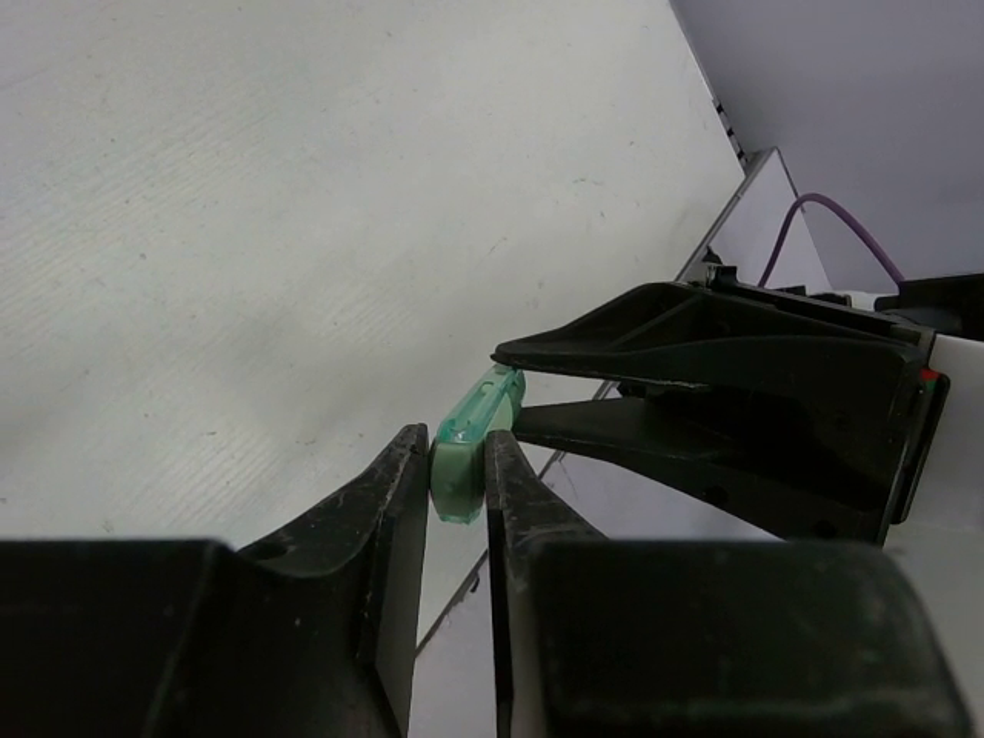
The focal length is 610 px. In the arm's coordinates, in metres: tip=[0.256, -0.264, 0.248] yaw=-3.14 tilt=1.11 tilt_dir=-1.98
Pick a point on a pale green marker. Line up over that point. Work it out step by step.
Pale green marker: at (489, 408)
Where the gripper would land: (458, 442)
Gap right in the image: about 0.022 m
Gap up in the image: about 0.009 m
Image right, in the arm's axes = (cos(yaw), sin(yaw)) = (cos(-3.14), sin(-3.14)) = (-1.000, -0.002)
Image up, in the arm's axes = (-sin(yaw), cos(yaw)) = (0.002, -1.000)
Move = gap right * image right + gap up * image up = 0.022 * (-1.000, -0.002) + 0.009 * (0.002, -1.000) = (-0.022, -0.009) m
Goal = tip + move = (0.256, -0.264) + (-0.022, -0.009) = (0.234, -0.273) m
Length of the move = sqrt((-0.022)^2 + (-0.009)^2) = 0.024 m
Already lined up (within 0.02 m)? 0.024 >= 0.02, so no
